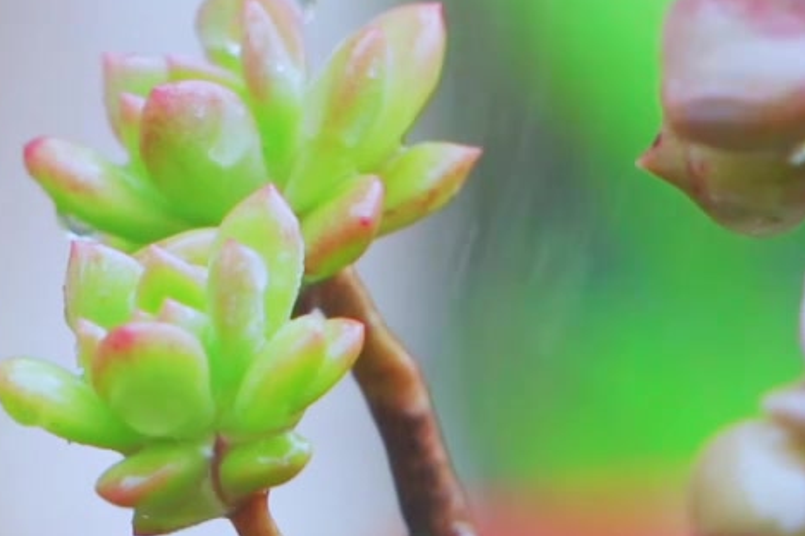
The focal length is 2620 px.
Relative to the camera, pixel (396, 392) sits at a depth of 25.3 cm.
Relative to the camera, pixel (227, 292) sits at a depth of 22.1 cm.
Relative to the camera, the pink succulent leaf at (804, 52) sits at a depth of 21.4 cm.
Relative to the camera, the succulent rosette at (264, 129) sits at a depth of 24.2 cm.
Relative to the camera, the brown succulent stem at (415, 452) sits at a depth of 25.4 cm.
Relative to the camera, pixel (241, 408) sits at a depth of 22.3 cm.
